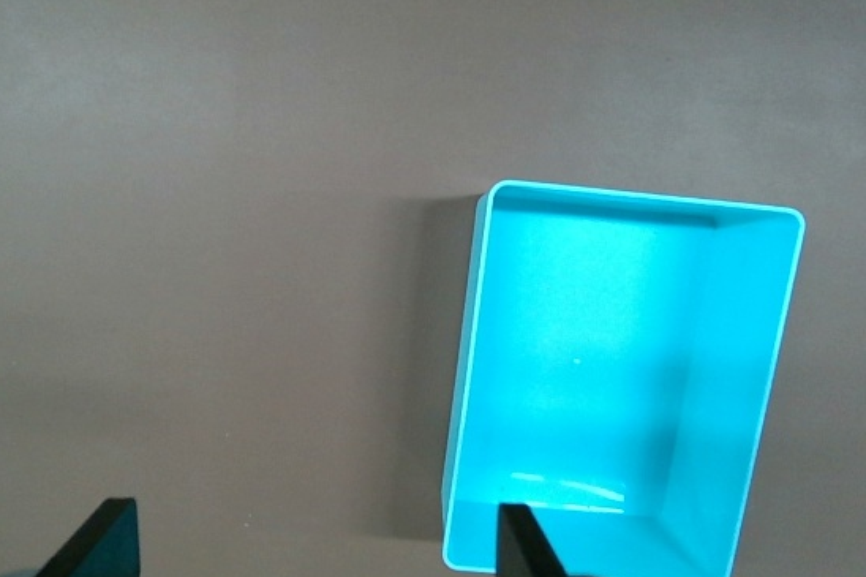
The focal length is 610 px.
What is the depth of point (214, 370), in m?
0.582
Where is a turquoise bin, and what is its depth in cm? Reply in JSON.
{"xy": [625, 373], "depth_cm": 57.9}
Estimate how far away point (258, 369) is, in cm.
58.2
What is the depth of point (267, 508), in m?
0.606
